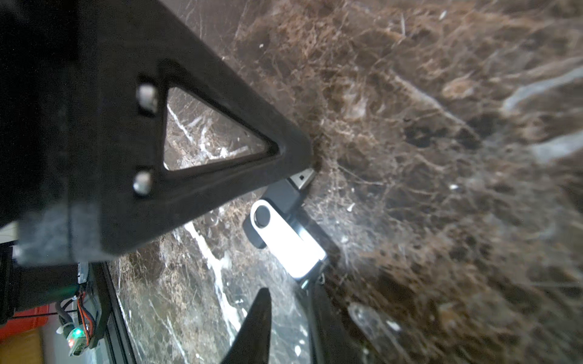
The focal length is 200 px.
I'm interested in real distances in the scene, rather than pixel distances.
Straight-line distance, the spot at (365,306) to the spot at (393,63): 10 centimeters.
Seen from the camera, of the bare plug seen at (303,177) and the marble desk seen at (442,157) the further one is the bare plug.
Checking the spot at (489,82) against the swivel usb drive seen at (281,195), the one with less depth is the spot at (489,82).
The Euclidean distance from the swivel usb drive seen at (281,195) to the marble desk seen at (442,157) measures 7 centimeters.
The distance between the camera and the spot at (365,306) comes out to 9 centimeters.
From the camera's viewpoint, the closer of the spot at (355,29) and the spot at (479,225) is the spot at (479,225).
